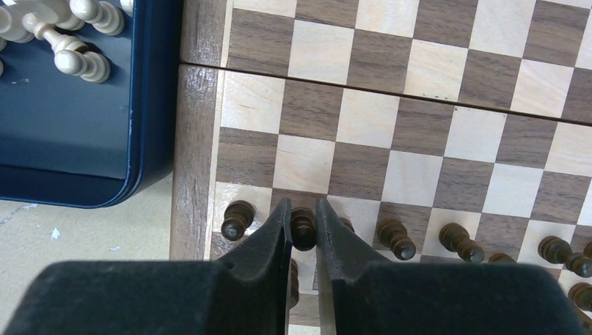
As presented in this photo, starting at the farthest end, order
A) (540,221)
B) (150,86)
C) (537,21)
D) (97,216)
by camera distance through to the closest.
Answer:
(97,216), (540,221), (537,21), (150,86)

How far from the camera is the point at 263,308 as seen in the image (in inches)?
2.17

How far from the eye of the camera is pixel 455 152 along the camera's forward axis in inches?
6.83

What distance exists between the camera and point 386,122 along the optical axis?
170mm

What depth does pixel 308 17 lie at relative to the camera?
159 mm

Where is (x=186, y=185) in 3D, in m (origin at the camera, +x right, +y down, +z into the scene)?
(-0.059, 0.010, 0.175)

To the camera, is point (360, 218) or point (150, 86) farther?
point (360, 218)

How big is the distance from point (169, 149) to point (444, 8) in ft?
0.53

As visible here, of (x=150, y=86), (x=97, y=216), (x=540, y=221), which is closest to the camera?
(x=150, y=86)

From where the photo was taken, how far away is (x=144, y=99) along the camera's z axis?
0.14 meters

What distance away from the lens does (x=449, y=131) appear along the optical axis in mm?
171

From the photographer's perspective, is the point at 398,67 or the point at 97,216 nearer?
the point at 398,67

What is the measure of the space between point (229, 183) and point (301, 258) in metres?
0.06

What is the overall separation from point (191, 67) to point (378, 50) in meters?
0.10

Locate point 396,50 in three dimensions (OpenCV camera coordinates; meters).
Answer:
(0.052, -0.060, 0.163)

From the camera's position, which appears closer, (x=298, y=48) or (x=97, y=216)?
(x=298, y=48)

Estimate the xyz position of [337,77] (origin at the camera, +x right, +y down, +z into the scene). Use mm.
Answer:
(21, -47, 165)

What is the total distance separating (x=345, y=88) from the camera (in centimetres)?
16.6

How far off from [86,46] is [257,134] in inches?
4.11

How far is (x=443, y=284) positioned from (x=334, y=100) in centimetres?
14.3

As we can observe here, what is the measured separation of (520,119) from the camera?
17.1 centimetres

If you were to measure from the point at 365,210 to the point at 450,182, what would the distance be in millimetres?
51

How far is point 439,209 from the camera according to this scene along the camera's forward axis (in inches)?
7.08
